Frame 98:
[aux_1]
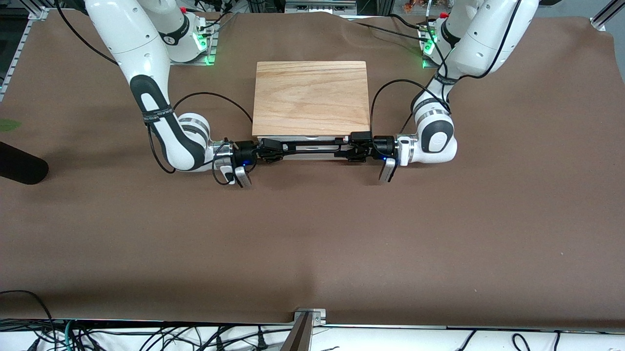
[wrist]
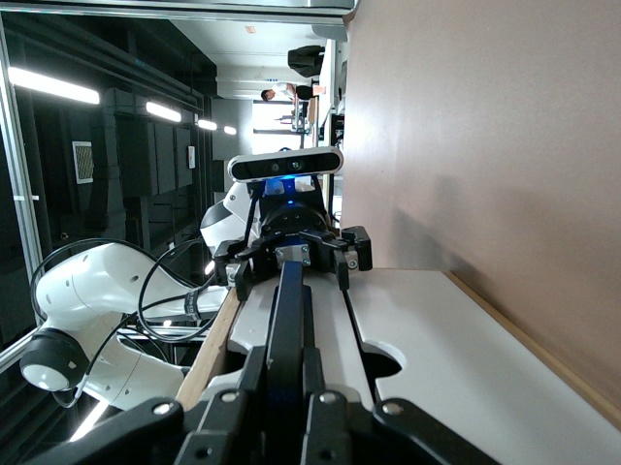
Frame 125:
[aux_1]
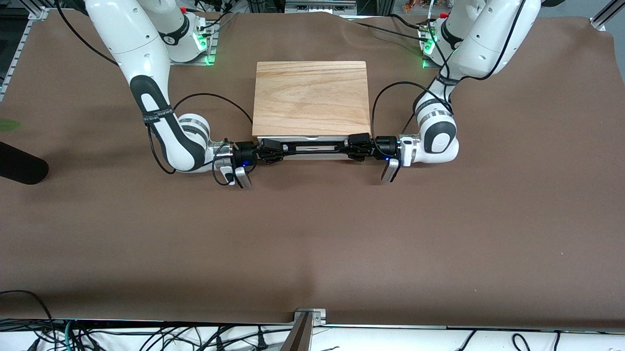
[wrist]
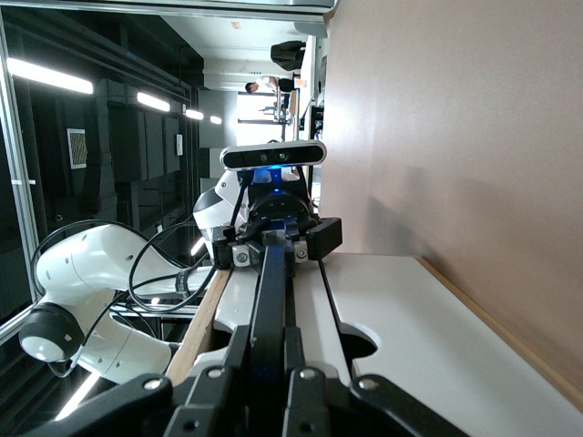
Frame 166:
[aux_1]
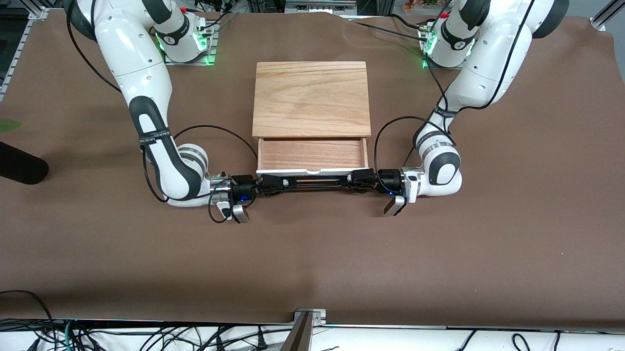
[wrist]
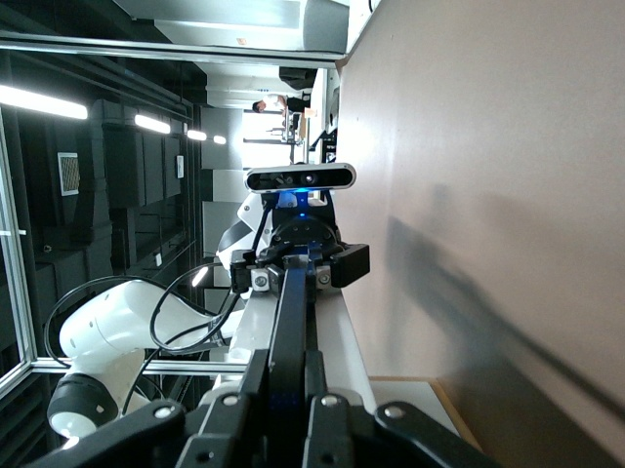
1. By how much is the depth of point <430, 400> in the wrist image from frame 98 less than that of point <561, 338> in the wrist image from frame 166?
5.3 centimeters
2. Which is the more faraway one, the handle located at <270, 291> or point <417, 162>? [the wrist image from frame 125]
Point <417, 162>
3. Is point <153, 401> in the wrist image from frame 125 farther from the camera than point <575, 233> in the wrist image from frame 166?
No
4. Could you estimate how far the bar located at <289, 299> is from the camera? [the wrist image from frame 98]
19.6 centimeters
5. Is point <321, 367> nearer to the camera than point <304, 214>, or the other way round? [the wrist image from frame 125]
Point <321, 367>
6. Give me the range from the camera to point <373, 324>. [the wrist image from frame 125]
22.2 centimeters
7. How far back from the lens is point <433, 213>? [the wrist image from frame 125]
36.2 centimeters
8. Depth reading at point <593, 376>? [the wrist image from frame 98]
19.4 centimeters
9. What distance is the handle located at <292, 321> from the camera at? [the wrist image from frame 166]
17.4 centimeters
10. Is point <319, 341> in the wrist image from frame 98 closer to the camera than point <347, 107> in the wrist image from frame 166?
Yes
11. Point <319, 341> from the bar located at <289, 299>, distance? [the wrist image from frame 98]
3.5 centimeters
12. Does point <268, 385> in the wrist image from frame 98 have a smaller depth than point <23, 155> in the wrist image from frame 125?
Yes
